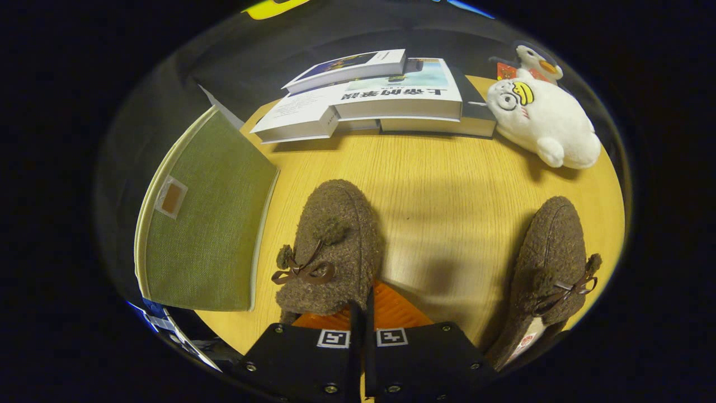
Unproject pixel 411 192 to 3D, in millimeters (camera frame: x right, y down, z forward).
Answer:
(52, -20, 200)

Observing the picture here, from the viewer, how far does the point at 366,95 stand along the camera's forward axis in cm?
19.7

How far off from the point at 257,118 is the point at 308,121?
1.691 ft

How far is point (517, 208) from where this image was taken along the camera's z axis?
15.1 centimetres

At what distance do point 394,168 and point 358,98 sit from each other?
0.390ft

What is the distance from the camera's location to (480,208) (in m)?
0.17

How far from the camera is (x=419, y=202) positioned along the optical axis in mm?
192

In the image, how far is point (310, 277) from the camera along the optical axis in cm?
11.0

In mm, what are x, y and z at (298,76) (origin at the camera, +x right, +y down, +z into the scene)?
(-149, -342, 288)

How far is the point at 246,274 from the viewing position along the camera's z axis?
0.20m

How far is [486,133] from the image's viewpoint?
18.8 cm

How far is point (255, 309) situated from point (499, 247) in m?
0.32

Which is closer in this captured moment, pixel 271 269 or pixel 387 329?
pixel 387 329

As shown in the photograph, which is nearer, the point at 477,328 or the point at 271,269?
the point at 477,328

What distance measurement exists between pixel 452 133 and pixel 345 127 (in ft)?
0.54

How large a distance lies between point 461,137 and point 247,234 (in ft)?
1.10

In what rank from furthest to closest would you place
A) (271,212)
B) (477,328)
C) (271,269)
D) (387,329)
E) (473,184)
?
(271,212), (271,269), (473,184), (477,328), (387,329)

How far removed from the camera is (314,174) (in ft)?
0.85

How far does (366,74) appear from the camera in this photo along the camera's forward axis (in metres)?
0.22

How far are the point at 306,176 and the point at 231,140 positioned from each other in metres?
0.13

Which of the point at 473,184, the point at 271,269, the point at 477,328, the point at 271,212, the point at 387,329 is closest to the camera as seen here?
the point at 387,329

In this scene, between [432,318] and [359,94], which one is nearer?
[432,318]

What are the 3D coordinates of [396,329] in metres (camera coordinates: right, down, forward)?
(0.014, 0.064, 0.066)
